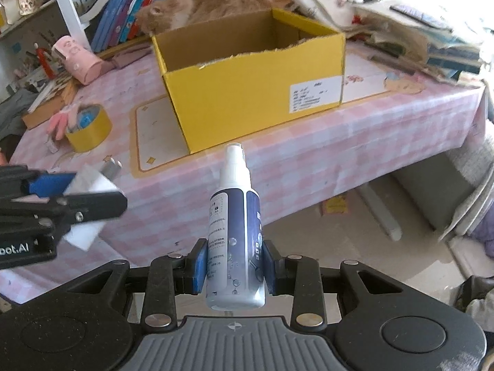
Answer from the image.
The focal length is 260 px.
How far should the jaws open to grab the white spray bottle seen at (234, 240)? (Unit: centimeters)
2.7 centimeters
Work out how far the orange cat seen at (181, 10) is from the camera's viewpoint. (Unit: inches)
22.1 inches
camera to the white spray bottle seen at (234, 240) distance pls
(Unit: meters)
0.122 meters
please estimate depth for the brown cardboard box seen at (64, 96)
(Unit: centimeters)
52.7 centimeters
